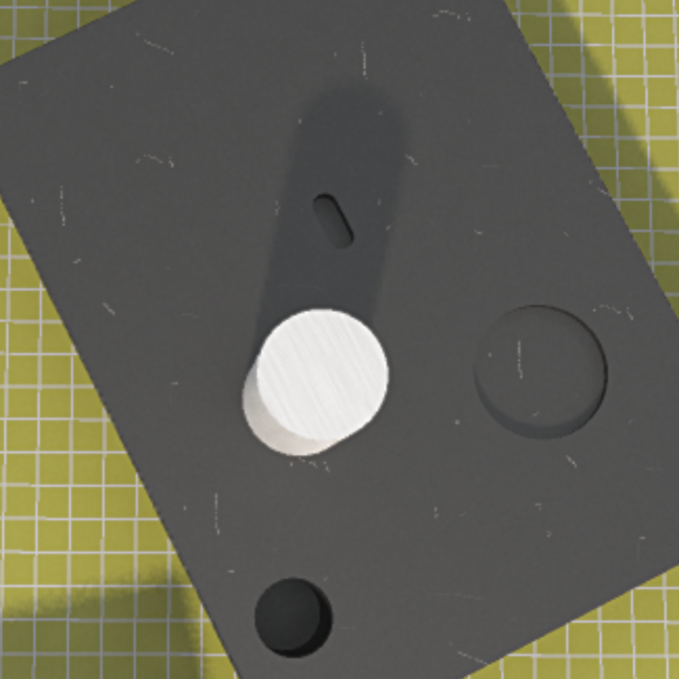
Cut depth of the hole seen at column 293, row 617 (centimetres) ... 3.4
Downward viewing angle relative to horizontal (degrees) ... 80
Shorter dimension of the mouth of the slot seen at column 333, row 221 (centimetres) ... 0.7
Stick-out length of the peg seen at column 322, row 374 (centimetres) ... 5.9
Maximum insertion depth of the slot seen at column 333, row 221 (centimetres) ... 0.6
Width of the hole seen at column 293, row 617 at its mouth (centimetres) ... 1.9
